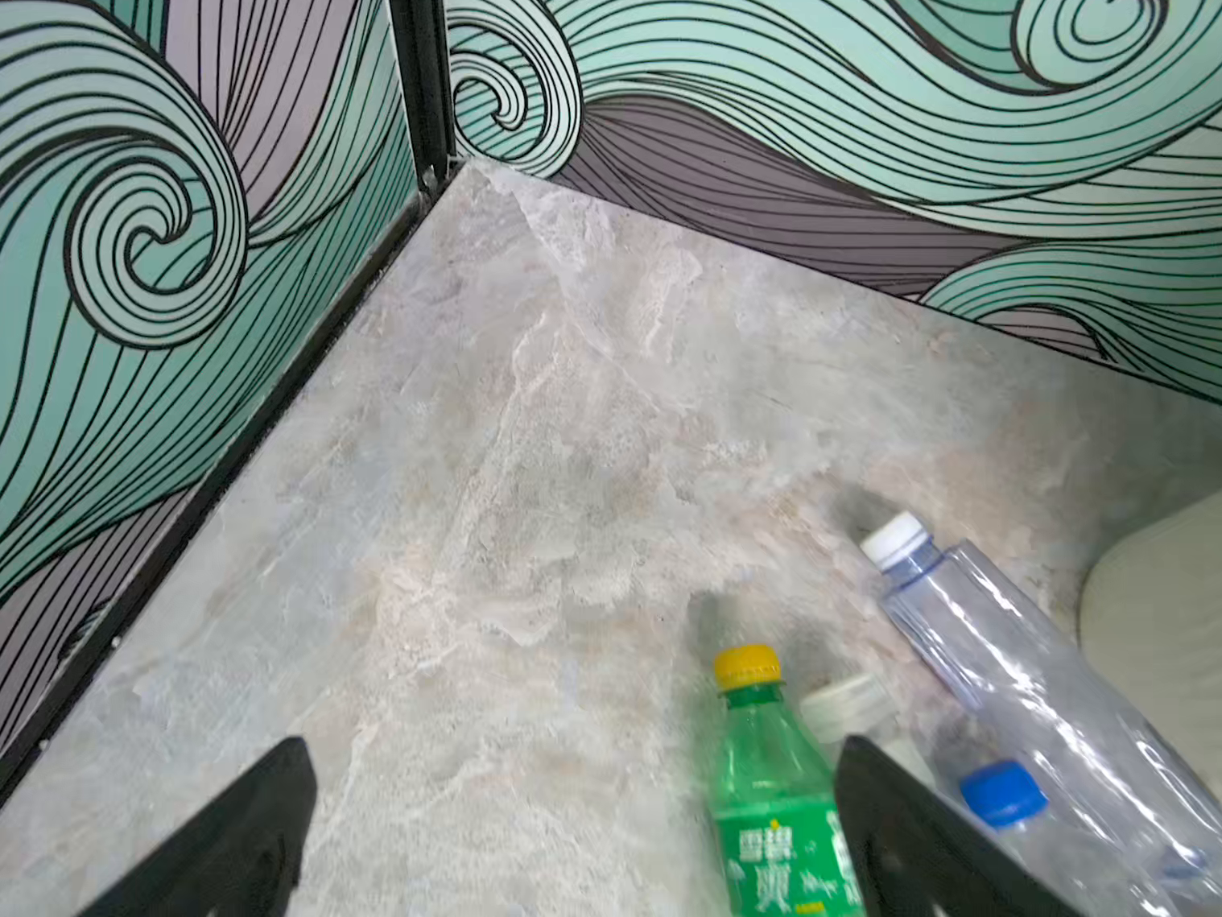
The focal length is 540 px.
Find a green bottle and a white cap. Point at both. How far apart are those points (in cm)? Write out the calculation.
Green bottle: pixel (771, 794), depth ≈ 22.0 cm
White cap: pixel (900, 536), depth ≈ 29.4 cm
Gap across the image ≈ 13.0 cm
Depth gap = 29.4 − 22.0 = 7.4 cm
Straight-line distance = √(gap across the image² + depth gap²) = √(13.0² + 7.4²) = 15.0 cm
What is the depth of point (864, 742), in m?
0.09
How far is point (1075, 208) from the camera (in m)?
0.39
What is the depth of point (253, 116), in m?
0.32
